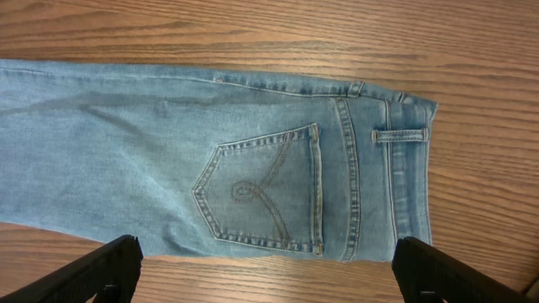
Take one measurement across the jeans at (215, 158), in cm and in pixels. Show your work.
Real span ≈ 22.9 cm
Edge pixels: (212, 255), (219, 71)
Apparent span = √((219 - 212)² + (255 - 71)²) = 184 px
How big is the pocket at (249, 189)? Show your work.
Real span ≈ 15.4 cm
Edge pixels: (193, 189), (321, 189)
Apparent span = 321 - 193 = 128 px
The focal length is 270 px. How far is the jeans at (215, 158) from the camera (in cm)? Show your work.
Depth = focal length · real span / apparent span = 270 · 22.9 / 184 = 33.6 cm
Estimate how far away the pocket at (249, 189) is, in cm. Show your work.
Depth = focal length · real span / apparent span = 270 · 15.4 / 128 = 32.5 cm
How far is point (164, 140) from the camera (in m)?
0.335
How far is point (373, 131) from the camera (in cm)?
30.4
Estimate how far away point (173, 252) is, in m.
0.353
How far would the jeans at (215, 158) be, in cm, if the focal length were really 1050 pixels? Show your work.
Depth = focal length · real span / apparent span = 1050 · 22.9 / 184 = 130.7 cm
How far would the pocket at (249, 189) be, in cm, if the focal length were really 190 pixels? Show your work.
Depth = focal length · real span / apparent span = 190 · 15.4 / 128 = 22.9 cm
